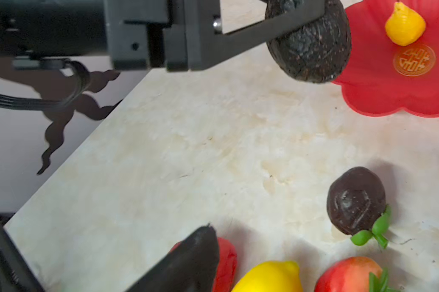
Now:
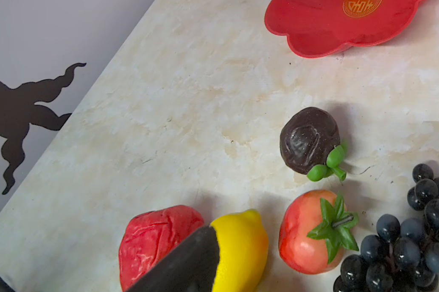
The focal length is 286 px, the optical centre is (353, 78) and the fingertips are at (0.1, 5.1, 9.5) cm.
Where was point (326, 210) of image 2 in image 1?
[373, 285]
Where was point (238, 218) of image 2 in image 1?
[279, 269]
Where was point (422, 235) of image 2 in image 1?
out of view
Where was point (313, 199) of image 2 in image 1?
[360, 269]
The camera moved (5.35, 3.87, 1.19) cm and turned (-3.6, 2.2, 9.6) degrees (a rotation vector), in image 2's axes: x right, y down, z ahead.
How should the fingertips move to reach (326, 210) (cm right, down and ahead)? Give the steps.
Match in image 1: (373, 285)
Lens distortion: small
With the camera's turn undone = (373, 285) rotated by (3.6, -2.2, -9.6) degrees = (393, 253)
Parallax in x = 393 − 326 = 67 px
Pixels from centre = 393 − 353 = 40 px
Depth = (focal length × move right − pixels from centre × move ahead) / parallax = (286 × 5.35 − 40 × 1.19) / 67 = (1530.1 − 47.6) / 67 = 1482.5 / 67 = 22.1 cm
Right of the camera ≈ -2.1 cm
Down from the camera ≈ 9.5 cm
Offset = (right, down, depth) − fingertips = (-2.1, 9.5, 22.1) − (0.1, 5.1, 9.5) = (-2.2, 4.4, 12.6) cm
Would the fingertips close on that exact spot? no
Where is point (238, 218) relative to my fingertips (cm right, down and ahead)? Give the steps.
Match in image 1: (279, 269)
Lens distortion: small
With the camera's turn undone = (279, 269) rotated by (3.6, -2.2, -9.6) degrees = (301, 256)
Parallax in x = 301 − 238 = 63 px
Pixels from centre = 301 − 353 = -52 px
Depth = (focal length × move right − pixels from centre × move ahead) / parallax = (286 × 5.35 − (-52) × 1.19) / 63 = (1530.1 − (-61.88)) / 63 = 1591.98 / 63 = 25.3 cm
Right of the camera ≈ -10.1 cm
Down from the camera ≈ 11.5 cm
Offset = (right, down, depth) − fingertips = (-10.1, 11.5, 25.3) − (0.1, 5.1, 9.5) = (-10.2, 6.4, 15.8) cm
Would the fingertips close on that exact spot? no
